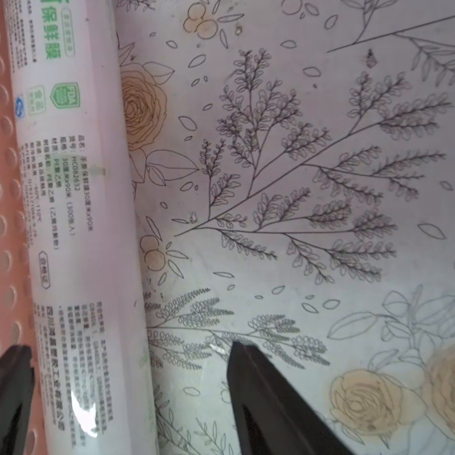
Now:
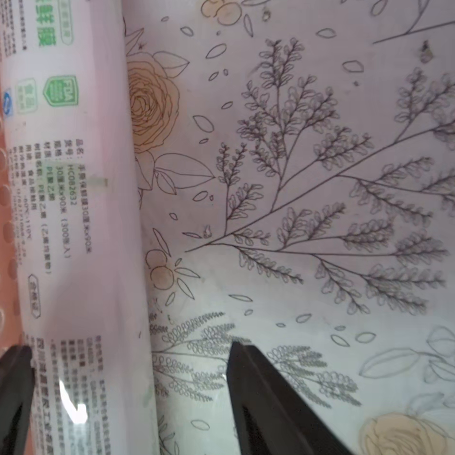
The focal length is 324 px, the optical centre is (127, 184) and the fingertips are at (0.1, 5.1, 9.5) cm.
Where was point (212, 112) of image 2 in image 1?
[195, 113]
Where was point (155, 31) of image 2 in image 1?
[145, 45]
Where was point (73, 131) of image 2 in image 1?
[76, 128]
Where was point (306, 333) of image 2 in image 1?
[281, 303]
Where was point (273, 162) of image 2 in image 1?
[248, 155]
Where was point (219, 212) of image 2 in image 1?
[203, 200]
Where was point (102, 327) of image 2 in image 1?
[102, 295]
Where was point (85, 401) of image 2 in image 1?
[89, 359]
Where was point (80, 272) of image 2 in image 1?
[83, 248]
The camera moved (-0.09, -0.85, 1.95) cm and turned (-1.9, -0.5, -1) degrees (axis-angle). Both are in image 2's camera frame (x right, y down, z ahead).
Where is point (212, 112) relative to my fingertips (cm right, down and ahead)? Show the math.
In image 1: (195, 113)
Lens distortion: small
Without the rotation = (195, 113) rotated by (1.9, 0.5, 1) degrees = (200, 103)
Disparity in x = 200 - 212 = -12 px
Pixels from centre = 200 - 127 = 73 px
Depth = (focal length · move right - pixels from centre · move ahead) / disparity = (324 · (-0.09) - 73 · 1.95) / (-12) = (-29.16 - 142.35) / (-12) = -171.51 / (-12) = 14.3 cm
Right of the camera ≈ 3.8 cm
Down from the camera ≈ -3.0 cm
From the fingertips = (right, down, depth) - fingertips = (3.8, -3.0, 14.3) - (0.1, 5.1, 9.5) = (3.7, -8.1, 4.8) cm
Between the fingers? no
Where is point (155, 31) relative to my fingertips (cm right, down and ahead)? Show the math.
In image 1: (145, 45)
Lens distortion: small
Without the rotation = (145, 45) rotated by (1.9, 0.5, 1) degrees = (151, 32)
Disparity in x = 151 - 155 = -4 px, too small to triangulate
Estimated depth ≈ 14.1 cm
Right of the camera ≈ 1.2 cm
Down from the camera ≈ -6.2 cm
From the fingertips = (right, down, depth) - fingertips = (1.2, -6.2, 14.1) - (0.1, 5.1, 9.5) = (1.1, -11.3, 4.6) cm
Between the fingers? no
